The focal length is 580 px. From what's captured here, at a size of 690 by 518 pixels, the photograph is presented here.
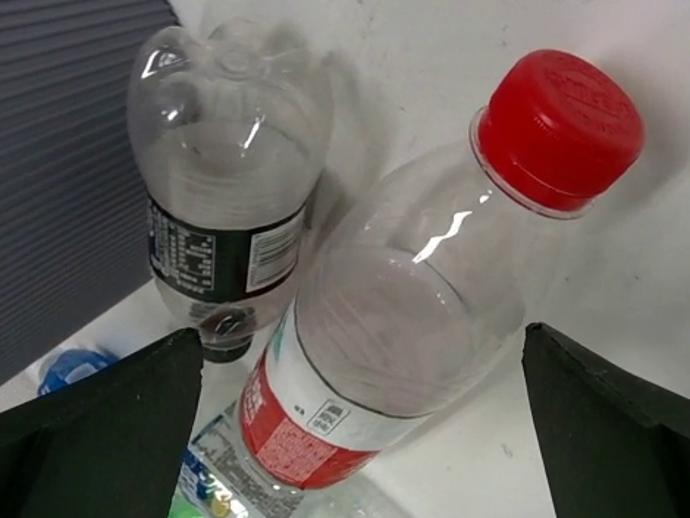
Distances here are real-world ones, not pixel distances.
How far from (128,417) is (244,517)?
21.6 cm

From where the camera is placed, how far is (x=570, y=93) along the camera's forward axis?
11.3 centimetres

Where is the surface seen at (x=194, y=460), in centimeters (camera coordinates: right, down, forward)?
(-7.9, 10.6, 30.8)

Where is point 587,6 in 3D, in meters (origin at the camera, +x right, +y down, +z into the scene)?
(0.057, -0.060, 0.133)

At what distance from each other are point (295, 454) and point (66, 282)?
0.124 meters

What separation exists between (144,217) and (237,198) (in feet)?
0.346

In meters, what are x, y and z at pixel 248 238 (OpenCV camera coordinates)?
(-0.031, -0.007, 0.194)

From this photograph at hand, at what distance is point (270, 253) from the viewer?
0.206 m

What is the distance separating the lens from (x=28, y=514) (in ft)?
0.259

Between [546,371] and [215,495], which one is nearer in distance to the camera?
[546,371]

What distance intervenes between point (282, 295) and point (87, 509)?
0.487 ft

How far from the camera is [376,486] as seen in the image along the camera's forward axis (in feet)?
1.043

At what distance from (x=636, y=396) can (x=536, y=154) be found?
4.9 cm

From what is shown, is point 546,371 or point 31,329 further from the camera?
point 31,329

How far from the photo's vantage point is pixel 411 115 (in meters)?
0.182

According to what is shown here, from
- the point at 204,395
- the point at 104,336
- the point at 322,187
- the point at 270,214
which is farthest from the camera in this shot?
the point at 104,336

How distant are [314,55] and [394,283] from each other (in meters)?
0.087

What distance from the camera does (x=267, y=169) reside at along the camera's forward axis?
0.173 meters

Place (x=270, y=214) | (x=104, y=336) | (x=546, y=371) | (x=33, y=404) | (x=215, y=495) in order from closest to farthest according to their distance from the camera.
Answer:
(x=33, y=404), (x=546, y=371), (x=270, y=214), (x=215, y=495), (x=104, y=336)

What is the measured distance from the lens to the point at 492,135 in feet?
0.395

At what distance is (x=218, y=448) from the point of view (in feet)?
1.019

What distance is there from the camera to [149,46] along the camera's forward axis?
6.82 inches

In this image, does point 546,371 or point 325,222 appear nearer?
point 546,371
